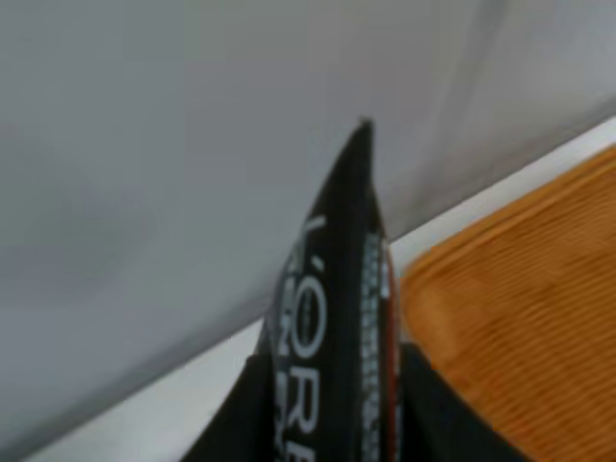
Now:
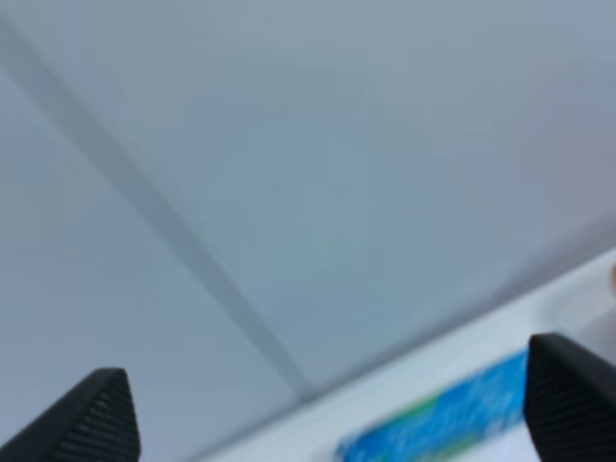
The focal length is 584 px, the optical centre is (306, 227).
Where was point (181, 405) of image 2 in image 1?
out of view
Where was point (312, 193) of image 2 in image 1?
out of view
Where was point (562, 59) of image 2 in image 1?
out of view
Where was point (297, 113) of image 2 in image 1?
out of view
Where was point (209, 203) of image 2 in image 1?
out of view
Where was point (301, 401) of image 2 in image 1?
out of view
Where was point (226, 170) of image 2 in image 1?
out of view
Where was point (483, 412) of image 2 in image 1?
out of view
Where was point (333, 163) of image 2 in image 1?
out of view
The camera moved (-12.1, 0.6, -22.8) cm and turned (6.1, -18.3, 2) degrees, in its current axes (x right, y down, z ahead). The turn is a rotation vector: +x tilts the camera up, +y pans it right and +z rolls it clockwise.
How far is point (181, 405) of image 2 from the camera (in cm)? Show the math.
Match in image 1: out of view, so can't triangulate
Depth by eye ≈ 58.1 cm
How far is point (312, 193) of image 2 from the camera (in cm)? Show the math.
Match in image 1: out of view, so can't triangulate
Depth by eye ≈ 47.6 cm
